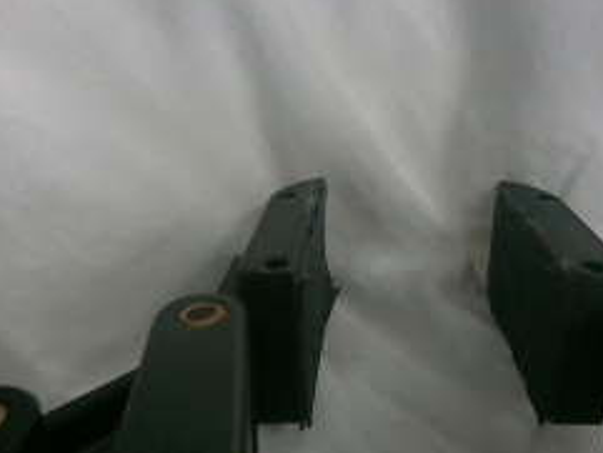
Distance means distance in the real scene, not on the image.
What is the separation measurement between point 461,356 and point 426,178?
0.151 ft

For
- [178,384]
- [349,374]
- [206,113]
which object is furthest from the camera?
[206,113]

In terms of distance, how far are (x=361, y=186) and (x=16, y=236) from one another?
0.073 meters

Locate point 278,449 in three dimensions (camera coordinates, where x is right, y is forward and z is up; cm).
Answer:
(-0.4, 9.6, -3.8)

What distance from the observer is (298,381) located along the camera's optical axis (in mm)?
84

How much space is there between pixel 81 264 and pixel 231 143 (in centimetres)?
4.2

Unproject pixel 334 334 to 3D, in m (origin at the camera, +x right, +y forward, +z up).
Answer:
(0.007, 0.111, -0.022)

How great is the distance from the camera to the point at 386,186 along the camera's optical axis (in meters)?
0.131

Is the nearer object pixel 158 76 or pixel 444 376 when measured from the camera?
pixel 444 376

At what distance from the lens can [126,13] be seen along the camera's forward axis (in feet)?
0.455

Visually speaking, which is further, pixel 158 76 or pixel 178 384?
pixel 158 76

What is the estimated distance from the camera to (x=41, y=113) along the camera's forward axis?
0.416 ft

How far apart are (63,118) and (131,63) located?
0.021 m

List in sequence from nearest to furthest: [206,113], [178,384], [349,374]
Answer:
[178,384] → [349,374] → [206,113]

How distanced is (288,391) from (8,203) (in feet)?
0.227

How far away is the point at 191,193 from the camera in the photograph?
12.1 cm

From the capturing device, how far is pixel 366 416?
0.101 meters

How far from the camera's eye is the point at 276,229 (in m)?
0.092

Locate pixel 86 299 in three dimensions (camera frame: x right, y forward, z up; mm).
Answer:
(-40, 107, -14)

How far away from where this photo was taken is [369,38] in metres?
0.148

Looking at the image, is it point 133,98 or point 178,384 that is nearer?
point 178,384

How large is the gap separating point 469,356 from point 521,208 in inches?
1.35

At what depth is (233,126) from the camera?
0.131 meters
